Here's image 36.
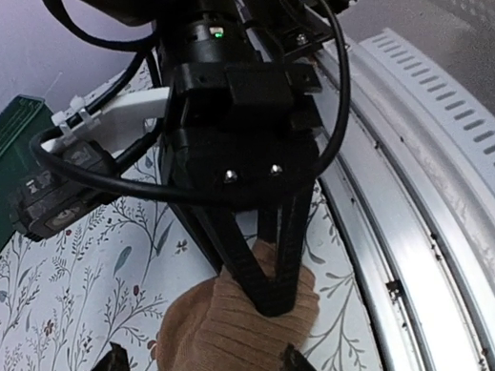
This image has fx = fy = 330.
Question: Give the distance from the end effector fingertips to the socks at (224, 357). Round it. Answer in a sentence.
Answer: Distance from the claw tips to the socks at (224, 357) is estimated at 1 in.

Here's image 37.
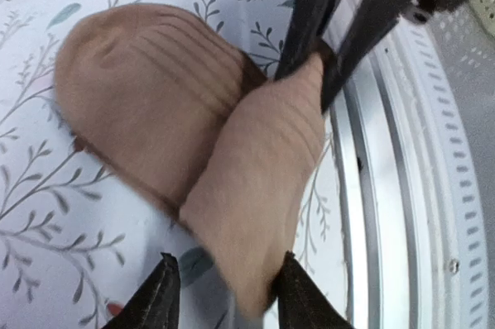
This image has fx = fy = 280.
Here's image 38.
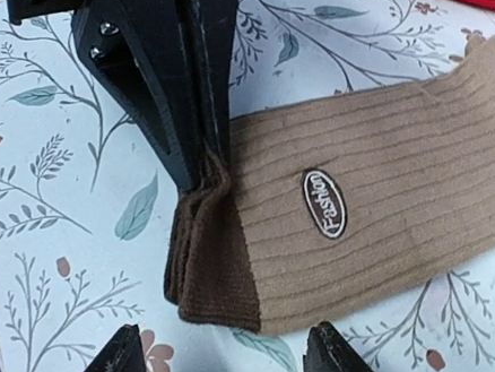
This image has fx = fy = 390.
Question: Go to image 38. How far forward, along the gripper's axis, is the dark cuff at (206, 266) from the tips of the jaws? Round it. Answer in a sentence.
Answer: The forward offset of the dark cuff at (206, 266) from the gripper's fingertips along the gripper's pointing direction is 1 in.

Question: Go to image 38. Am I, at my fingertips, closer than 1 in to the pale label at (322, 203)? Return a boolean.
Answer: False

